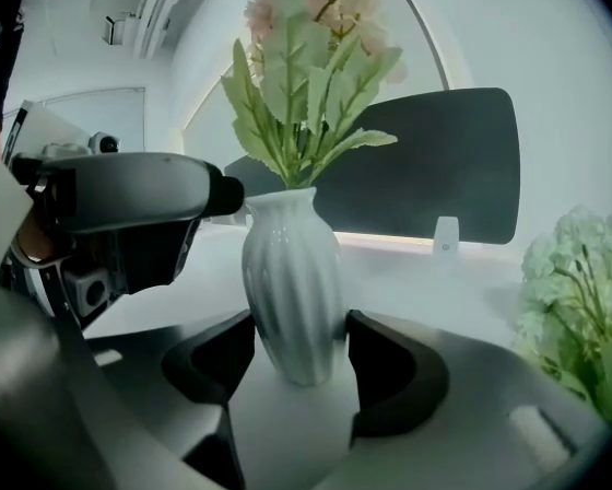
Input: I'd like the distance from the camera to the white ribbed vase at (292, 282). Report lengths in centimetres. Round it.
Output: Its depth is about 7 centimetres.
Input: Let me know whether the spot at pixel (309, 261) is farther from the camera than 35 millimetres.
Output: Yes.
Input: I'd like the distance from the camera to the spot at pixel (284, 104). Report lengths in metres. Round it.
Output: It's 0.05 metres away.
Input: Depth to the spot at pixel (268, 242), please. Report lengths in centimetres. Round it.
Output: That's 7 centimetres.
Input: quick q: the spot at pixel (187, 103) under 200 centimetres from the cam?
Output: Yes.
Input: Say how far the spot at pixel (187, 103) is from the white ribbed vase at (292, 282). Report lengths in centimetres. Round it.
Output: The distance is about 174 centimetres.
